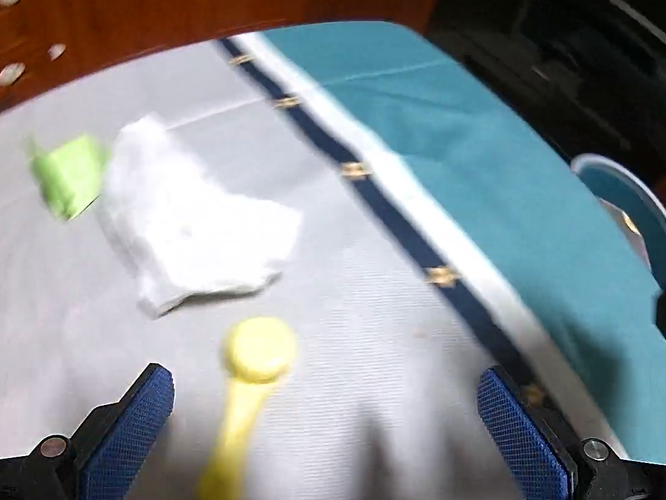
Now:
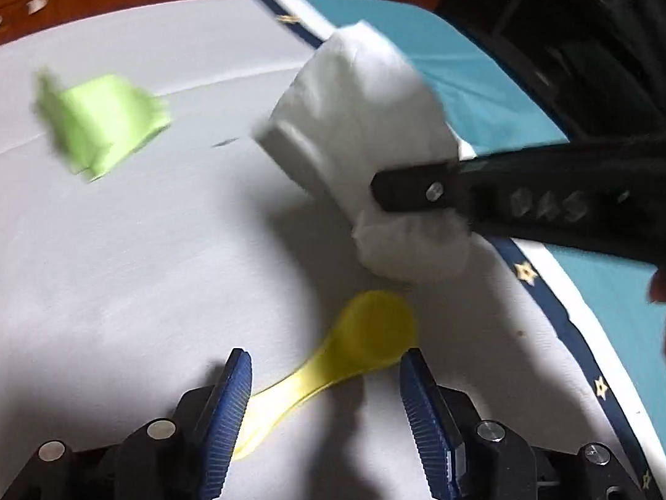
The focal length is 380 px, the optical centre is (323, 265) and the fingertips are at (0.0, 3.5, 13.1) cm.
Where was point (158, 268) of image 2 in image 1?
[108, 290]
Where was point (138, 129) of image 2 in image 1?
[101, 178]
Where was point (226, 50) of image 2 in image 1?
[180, 100]
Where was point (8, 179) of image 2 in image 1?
[11, 223]
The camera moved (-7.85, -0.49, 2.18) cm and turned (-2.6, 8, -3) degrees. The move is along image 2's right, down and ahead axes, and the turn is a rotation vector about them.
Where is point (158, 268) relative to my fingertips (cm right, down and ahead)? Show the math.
Match in image 1: (108, 290)
Lens distortion: too large to triangulate
Depth by eye ~ 14.9 cm
Right of the camera ~ -6.9 cm
Down from the camera ~ 0.1 cm
From the fingertips = (right, down, depth) - fingertips = (-6.9, 0.1, 14.9) - (0.0, 3.5, 13.1) = (-6.9, -3.4, 1.8) cm
Would closing now pinch that exact spot? no
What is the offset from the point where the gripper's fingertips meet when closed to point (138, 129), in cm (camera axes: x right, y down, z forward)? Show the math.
Match in image 1: (101, 178)
Lens distortion: too large to triangulate
Depth by eye ~ 17.1 cm
Right of the camera ~ -9.6 cm
Down from the camera ~ -7.0 cm
From the fingertips = (right, down, depth) - fingertips = (-9.6, -7.0, 17.1) - (0.0, 3.5, 13.1) = (-9.6, -10.5, 4.0) cm
Would closing now pinch that exact spot? no
